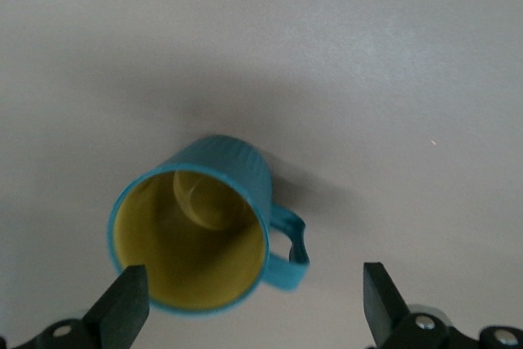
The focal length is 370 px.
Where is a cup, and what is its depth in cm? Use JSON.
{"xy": [194, 220], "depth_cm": 27.9}
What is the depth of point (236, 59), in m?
0.261
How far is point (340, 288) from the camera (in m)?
0.289
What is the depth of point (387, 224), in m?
0.278
